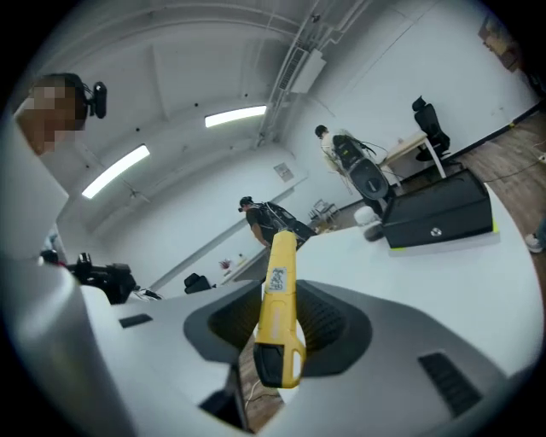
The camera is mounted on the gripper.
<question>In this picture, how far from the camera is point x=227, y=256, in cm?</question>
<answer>260.9</answer>
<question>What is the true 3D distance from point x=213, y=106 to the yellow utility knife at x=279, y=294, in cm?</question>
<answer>295.1</answer>
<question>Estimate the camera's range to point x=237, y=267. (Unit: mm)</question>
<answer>1929</answer>
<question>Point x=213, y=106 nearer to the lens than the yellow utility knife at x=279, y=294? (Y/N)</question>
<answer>N.</answer>
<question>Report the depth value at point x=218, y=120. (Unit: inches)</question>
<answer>65.9</answer>
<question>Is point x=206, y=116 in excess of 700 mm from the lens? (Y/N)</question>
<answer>Y.</answer>
